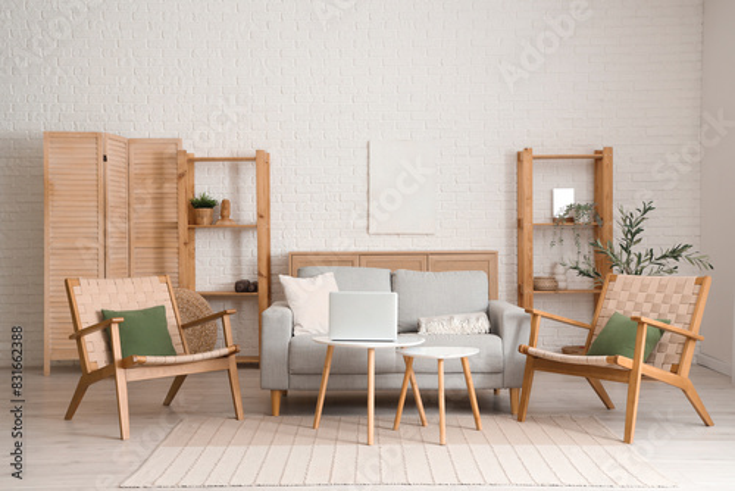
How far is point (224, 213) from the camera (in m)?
6.402
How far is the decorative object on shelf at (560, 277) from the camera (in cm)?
645.3
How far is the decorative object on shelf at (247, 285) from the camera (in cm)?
639.8
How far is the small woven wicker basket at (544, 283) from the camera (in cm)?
632.0
